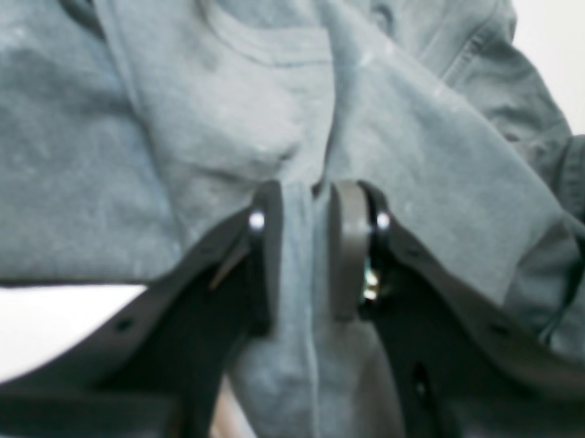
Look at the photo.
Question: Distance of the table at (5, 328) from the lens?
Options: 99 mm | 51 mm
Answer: 99 mm

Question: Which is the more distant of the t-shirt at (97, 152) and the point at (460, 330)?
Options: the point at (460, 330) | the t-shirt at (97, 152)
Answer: the t-shirt at (97, 152)

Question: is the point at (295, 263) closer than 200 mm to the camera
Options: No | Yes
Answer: Yes

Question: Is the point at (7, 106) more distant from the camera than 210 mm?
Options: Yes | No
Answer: No

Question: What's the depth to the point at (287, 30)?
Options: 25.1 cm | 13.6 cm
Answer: 13.6 cm

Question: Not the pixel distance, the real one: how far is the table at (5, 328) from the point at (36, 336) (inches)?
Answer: 0.3 in

